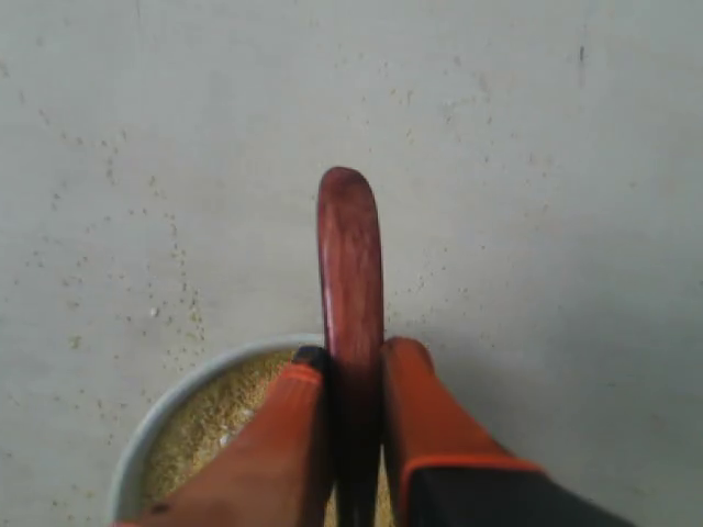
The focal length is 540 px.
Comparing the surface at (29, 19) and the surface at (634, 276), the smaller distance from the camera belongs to the surface at (29, 19).
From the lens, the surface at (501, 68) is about 27.0 centimeters away.
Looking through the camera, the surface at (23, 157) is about 22.1 centimeters away.
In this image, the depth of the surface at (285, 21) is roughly 24.7 centimeters.
